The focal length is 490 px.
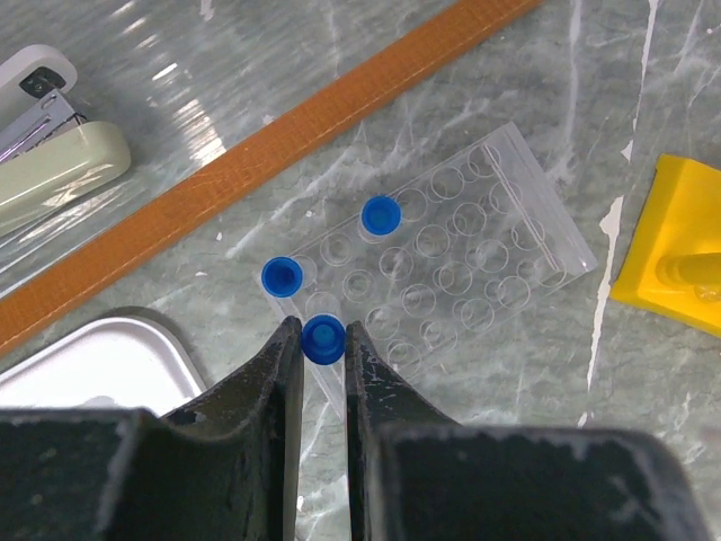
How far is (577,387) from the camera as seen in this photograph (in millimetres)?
252

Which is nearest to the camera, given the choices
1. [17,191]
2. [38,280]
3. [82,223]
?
[17,191]

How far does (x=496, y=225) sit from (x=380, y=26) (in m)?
0.12

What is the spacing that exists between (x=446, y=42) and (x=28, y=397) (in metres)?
0.26

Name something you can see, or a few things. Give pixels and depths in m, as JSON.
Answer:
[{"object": "rack", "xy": [459, 241], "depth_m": 0.248}, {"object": "tube", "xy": [325, 342], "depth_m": 0.139}]

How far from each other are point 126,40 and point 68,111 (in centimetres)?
6.1

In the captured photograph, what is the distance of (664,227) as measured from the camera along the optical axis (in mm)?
238

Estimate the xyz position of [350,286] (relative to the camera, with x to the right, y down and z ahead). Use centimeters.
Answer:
(-0.5, 0.8, 24.4)

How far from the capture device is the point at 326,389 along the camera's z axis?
0.24 m

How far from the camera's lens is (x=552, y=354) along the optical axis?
0.824 feet

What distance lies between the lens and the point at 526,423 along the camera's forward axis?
250 mm

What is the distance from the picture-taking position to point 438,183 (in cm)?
24.7

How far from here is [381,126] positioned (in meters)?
0.25

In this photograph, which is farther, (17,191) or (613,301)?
(613,301)

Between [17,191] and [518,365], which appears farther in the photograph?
[518,365]

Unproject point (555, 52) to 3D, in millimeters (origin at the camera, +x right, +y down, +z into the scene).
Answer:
(100, -112, 252)

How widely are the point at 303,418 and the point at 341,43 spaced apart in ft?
0.62

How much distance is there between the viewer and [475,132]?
0.818 ft
